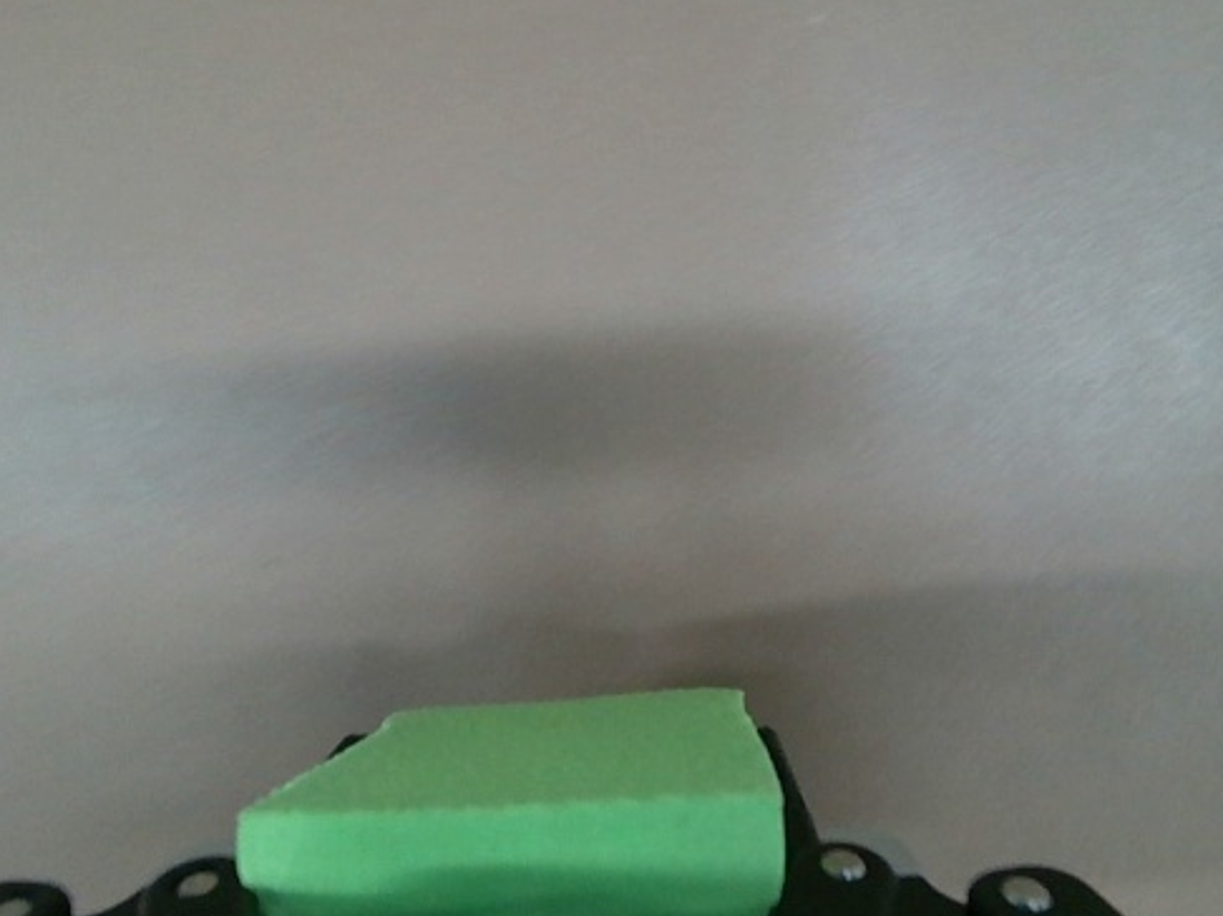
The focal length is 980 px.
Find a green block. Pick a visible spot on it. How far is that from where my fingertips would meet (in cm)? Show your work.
Where the fingertips would meet: at (558, 768), depth ≈ 16.4 cm
Green block: at (580, 851), depth ≈ 10.0 cm
Ahead = object depth - fingertip depth = 10.0 - 16.4 = -6.4 cm
Right of the fingertips ≈ 0.6 cm
Down from the fingertips ≈ -1.5 cm
Distance = √(ahead² + right² + down²) = √((-6.4)² + 0.6² + (-1.5)²) = 6.6 cm
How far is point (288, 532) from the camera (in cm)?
22.8
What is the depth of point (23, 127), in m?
0.238
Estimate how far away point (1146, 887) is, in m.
0.196
